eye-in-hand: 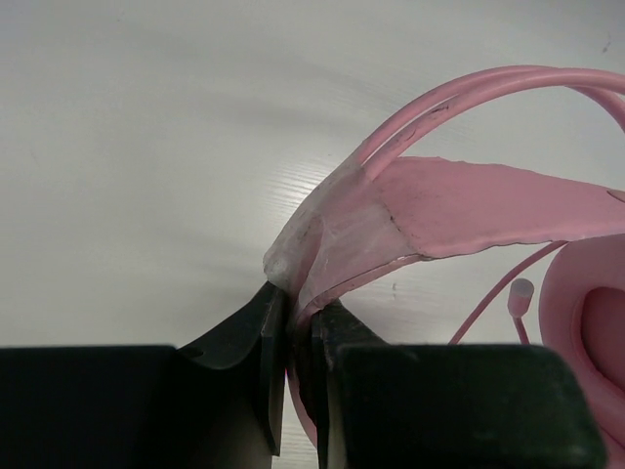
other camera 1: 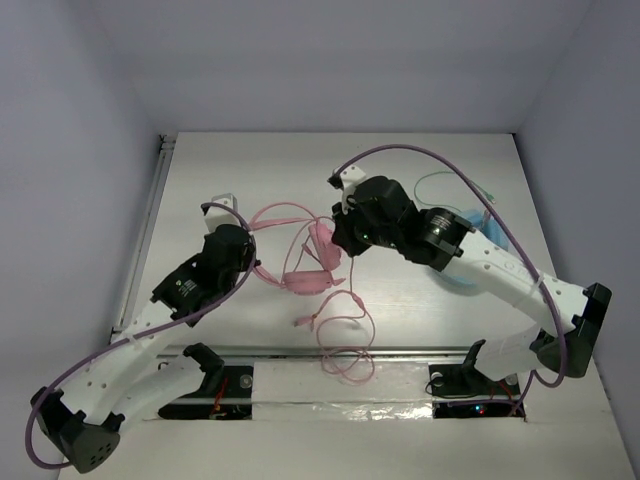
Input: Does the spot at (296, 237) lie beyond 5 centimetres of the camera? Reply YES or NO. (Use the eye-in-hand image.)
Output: YES
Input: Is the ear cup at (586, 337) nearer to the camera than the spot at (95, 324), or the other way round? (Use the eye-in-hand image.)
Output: the ear cup at (586, 337)
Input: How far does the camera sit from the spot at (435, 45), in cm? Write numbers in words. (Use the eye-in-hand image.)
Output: thirty-seven centimetres
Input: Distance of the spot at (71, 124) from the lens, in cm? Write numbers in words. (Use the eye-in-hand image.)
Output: twenty-eight centimetres
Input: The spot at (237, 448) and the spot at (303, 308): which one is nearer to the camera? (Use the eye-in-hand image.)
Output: the spot at (237, 448)
